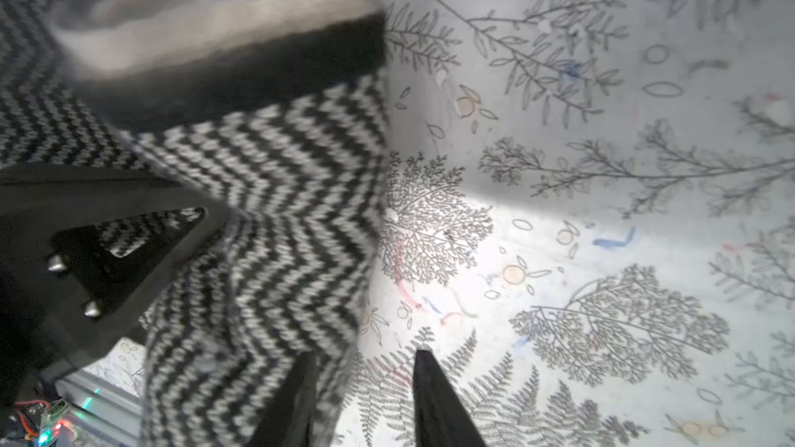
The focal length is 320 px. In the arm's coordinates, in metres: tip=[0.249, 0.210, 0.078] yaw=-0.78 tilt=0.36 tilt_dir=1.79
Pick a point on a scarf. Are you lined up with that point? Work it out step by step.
Scarf: pixel (280, 194)
Going straight down, the gripper lands at: (408, 258)
Gap right in the image ~ -0.037 m
Gap up in the image ~ 0.041 m
Image right, in the arm's axes = (cos(yaw), sin(yaw)) = (cos(-0.78), sin(-0.78)) = (0.711, -0.703)
Image up, in the arm's axes = (-sin(yaw), cos(yaw)) = (0.703, 0.711)
Move = gap right * image right + gap up * image up = -0.037 * (0.711, -0.703) + 0.041 * (0.703, 0.711) = (0.003, 0.055) m
Goal = tip + move = (0.249, 0.210) + (0.003, 0.055) = (0.252, 0.265) m
Length of the move = sqrt(0.003**2 + 0.055**2) = 0.055 m
Lined up (within 0.02 m)? 0.055 >= 0.02, so no
